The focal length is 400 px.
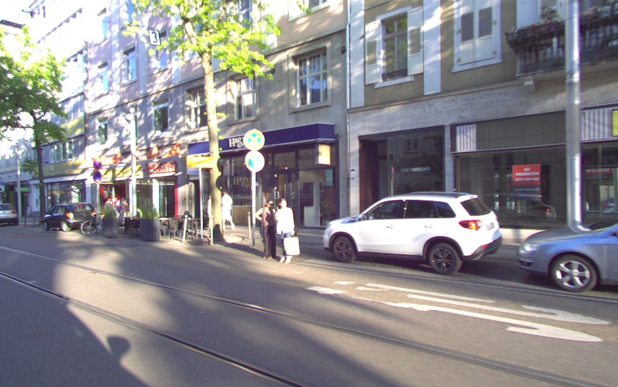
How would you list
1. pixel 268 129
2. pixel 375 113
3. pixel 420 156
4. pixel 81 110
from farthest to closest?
pixel 81 110, pixel 420 156, pixel 268 129, pixel 375 113

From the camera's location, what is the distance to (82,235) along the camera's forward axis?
19274 millimetres

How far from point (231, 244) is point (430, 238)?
285 inches

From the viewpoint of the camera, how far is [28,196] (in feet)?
125

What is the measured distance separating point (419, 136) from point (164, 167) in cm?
1505

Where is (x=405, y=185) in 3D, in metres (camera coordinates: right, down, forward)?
(4.34, -0.33, 18.31)

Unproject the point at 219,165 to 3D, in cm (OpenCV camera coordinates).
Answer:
(-319, -95, 1432)

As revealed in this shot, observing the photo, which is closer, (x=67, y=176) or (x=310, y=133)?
(x=310, y=133)

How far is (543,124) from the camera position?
11.1 m

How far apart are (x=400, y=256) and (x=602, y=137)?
611 cm

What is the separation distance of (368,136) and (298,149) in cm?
367

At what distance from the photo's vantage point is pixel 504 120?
11755 mm

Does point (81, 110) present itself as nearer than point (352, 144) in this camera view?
No

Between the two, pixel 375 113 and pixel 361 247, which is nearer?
pixel 361 247

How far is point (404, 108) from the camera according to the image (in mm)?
13804

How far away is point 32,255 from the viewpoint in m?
11.5

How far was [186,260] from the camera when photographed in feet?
33.9

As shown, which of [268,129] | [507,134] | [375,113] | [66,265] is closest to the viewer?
[66,265]

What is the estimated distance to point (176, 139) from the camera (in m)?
22.6

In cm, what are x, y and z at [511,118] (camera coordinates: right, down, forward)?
(570, -205, 1163)

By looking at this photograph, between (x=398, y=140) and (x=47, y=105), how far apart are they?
22.9 metres

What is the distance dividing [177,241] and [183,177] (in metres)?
8.02

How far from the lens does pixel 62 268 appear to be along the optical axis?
9.10 meters
